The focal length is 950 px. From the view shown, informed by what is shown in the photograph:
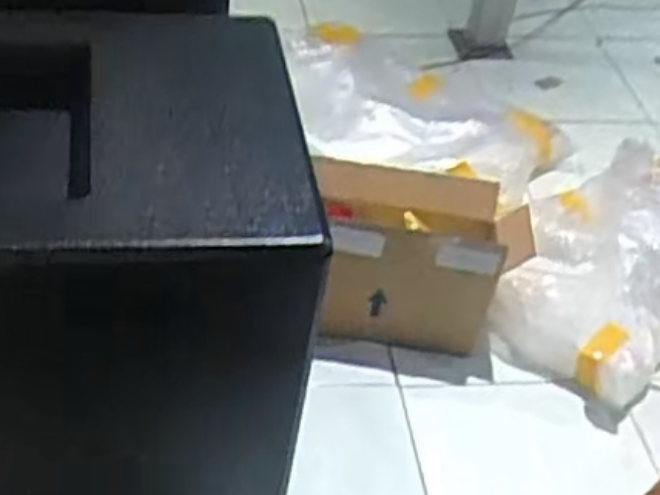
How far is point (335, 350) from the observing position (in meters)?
1.654

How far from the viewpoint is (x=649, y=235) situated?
1826 millimetres

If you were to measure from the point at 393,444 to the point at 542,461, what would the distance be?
0.891 ft

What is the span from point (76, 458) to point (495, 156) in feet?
4.313

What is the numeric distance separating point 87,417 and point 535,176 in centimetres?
139.5

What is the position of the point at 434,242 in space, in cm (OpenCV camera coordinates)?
(16.3, -0.7, 152.2)

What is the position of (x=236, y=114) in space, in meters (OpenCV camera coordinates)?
(-0.101, -0.142, 1.020)

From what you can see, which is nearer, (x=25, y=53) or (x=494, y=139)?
(x=25, y=53)

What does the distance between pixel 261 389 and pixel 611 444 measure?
830 millimetres

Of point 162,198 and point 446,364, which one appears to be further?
point 446,364

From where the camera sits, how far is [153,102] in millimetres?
1055

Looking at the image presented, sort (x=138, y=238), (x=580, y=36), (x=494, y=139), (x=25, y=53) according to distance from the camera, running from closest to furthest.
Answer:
1. (x=138, y=238)
2. (x=25, y=53)
3. (x=494, y=139)
4. (x=580, y=36)

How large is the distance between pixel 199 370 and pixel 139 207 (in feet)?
0.775

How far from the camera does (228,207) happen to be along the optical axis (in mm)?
879

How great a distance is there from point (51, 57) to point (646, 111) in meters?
1.742

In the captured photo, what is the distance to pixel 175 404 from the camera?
3.425 feet

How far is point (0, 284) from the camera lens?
2.783 feet

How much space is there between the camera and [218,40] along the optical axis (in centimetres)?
106.4

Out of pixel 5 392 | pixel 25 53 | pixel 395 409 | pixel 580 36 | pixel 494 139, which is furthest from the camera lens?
pixel 580 36

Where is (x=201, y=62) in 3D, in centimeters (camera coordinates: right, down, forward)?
(-14.3, -20.4, 104.8)

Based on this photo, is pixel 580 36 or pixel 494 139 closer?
pixel 494 139

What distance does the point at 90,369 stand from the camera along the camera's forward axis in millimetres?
970

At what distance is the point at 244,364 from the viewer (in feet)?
3.375
